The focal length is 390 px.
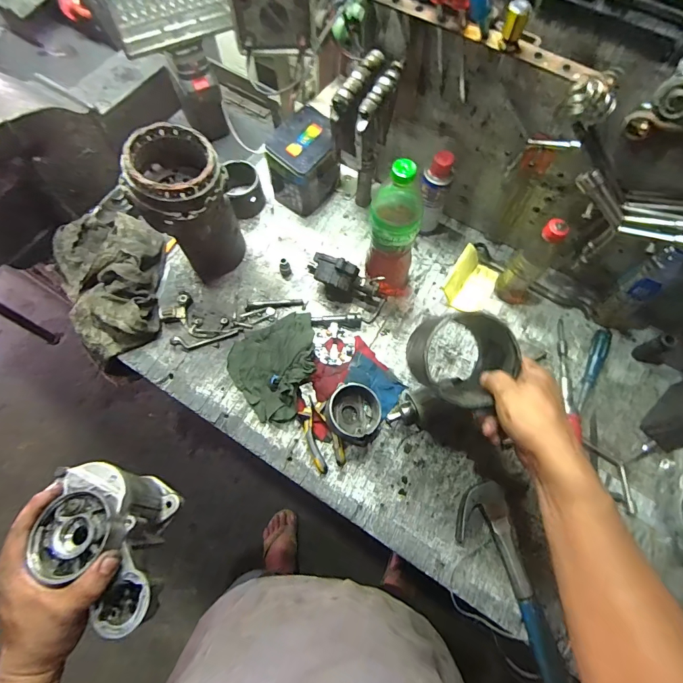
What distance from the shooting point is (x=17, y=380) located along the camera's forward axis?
63.53 inches

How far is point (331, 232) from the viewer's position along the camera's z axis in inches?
31.20

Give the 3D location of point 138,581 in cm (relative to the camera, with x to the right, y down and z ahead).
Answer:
(-19.4, 23.0, 37.8)

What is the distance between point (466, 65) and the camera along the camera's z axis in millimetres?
540

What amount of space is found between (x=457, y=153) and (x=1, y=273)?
6.251 feet

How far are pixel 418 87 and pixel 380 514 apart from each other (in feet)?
2.142

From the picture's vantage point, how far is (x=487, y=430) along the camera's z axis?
453 mm

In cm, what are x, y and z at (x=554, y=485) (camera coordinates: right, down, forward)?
(20.6, 13.9, 38.1)

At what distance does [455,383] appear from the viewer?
601 mm

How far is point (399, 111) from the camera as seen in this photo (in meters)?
0.643

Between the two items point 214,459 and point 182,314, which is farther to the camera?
point 214,459

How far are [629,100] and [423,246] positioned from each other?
375 millimetres

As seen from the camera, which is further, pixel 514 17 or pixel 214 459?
pixel 214 459

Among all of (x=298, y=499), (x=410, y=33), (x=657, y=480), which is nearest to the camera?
(x=410, y=33)

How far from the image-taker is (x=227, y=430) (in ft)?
2.138

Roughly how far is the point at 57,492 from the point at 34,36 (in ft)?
4.113

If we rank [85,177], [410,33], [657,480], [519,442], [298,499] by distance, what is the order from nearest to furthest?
[519,442] < [410,33] < [657,480] < [85,177] < [298,499]

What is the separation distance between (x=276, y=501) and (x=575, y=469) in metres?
1.287

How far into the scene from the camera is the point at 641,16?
0.405 metres

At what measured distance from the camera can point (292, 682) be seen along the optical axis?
29.4 cm

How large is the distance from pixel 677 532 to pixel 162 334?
2.843 ft

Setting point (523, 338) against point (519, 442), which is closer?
point (519, 442)

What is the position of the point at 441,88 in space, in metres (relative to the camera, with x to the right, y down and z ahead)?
(0.149, -0.375, 0.584)
